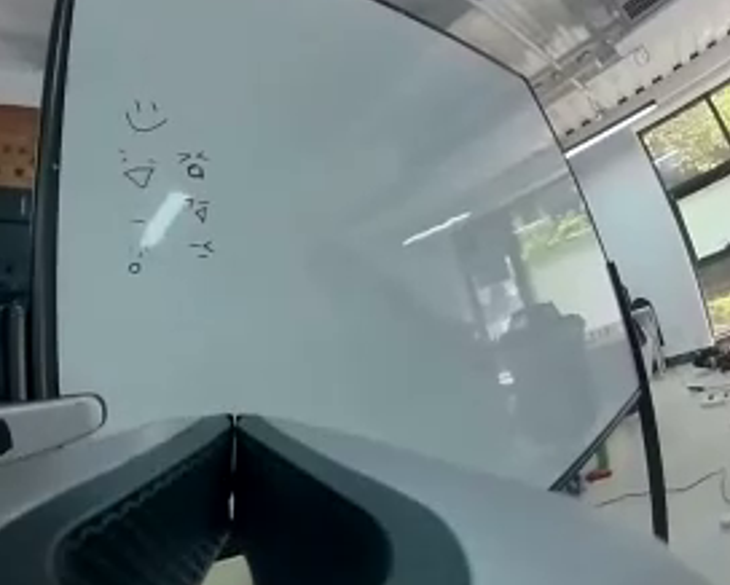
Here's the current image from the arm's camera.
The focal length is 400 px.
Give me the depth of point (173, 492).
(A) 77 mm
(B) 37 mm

A

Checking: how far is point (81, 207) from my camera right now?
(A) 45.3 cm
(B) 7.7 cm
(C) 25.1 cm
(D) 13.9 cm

C

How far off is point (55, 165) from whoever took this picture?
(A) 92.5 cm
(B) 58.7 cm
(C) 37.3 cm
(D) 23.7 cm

D

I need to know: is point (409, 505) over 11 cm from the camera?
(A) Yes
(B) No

B

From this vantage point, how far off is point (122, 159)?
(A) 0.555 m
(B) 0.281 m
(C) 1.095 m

B

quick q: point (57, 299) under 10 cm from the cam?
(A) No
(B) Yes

A

